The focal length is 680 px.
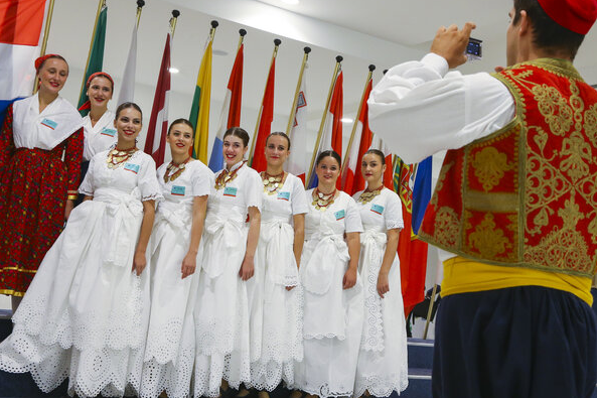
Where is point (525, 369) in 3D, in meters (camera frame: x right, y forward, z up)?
(0.41, 1.22, -0.31)

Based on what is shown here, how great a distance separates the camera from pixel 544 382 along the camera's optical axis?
1211mm

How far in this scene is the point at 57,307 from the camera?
366 cm

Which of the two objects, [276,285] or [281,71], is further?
[281,71]

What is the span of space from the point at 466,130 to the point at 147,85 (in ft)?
27.5

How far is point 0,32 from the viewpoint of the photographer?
450cm

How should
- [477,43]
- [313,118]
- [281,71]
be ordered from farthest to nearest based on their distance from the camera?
[313,118], [281,71], [477,43]

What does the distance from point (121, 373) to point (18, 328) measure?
582 millimetres

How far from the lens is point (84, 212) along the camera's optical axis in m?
3.80

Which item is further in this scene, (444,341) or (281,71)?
(281,71)

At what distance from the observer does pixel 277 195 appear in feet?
14.6

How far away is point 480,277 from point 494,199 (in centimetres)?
15

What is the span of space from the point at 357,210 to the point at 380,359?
3.33 ft

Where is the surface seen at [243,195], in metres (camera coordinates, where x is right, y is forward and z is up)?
(-0.35, 4.27, 0.02)

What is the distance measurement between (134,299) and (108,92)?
1378mm

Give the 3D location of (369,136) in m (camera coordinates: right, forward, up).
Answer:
(0.70, 6.56, 0.61)

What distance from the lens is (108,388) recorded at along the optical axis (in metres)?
3.81

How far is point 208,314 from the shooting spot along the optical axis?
157 inches

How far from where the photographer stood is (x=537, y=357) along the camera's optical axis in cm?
122

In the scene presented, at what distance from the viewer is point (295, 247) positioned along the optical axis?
4.47 meters

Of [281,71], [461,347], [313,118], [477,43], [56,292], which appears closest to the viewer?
[461,347]

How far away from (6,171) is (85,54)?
4564 mm
